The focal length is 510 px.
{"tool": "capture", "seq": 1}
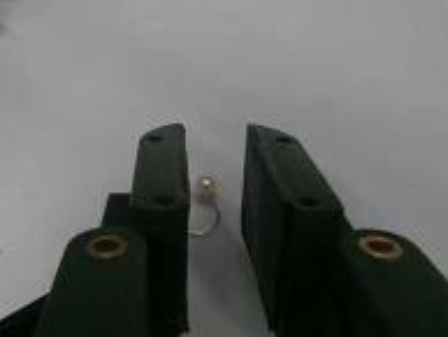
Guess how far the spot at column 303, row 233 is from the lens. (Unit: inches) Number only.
2.9
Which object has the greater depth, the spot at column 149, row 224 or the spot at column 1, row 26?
spot at column 1, row 26
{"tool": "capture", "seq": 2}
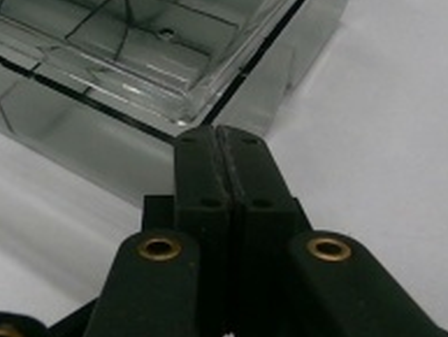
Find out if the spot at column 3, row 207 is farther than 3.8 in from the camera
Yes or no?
yes
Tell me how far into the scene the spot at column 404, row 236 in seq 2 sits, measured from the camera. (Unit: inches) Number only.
5.6
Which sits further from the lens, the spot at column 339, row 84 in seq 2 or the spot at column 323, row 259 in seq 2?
spot at column 339, row 84 in seq 2
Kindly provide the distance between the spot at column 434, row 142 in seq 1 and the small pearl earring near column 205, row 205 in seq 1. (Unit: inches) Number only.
2.3
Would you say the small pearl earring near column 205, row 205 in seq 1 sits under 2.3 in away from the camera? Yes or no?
no
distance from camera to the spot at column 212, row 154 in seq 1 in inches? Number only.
4.9
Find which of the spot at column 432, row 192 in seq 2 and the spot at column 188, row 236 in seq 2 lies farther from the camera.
spot at column 432, row 192 in seq 2
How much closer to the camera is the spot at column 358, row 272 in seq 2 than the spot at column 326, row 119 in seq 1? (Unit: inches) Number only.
2.6
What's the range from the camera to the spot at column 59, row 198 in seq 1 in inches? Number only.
4.7
